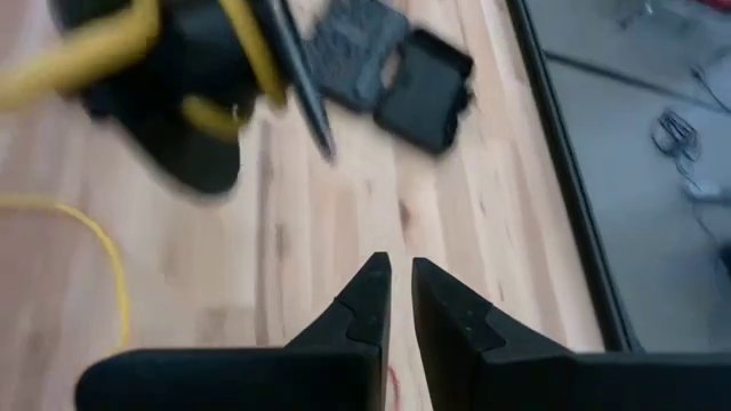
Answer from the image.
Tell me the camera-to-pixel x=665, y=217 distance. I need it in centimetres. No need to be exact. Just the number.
189

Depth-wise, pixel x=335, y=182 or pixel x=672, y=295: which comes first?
pixel x=335, y=182

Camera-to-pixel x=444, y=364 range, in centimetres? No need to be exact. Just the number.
7

